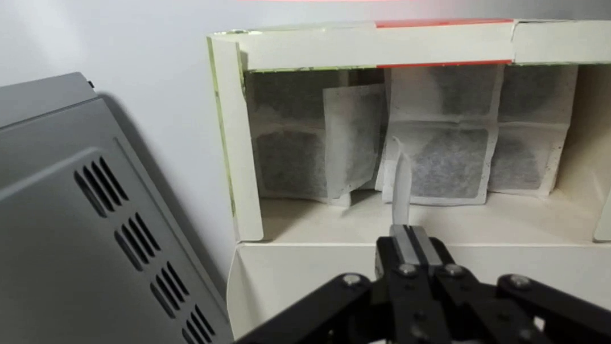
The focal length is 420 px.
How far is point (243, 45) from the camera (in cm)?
21.7
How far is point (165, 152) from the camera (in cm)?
37.4
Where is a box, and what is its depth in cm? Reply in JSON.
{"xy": [548, 238], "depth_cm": 27.1}
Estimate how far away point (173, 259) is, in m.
0.36
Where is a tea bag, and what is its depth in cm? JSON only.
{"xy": [446, 147], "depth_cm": 29.3}
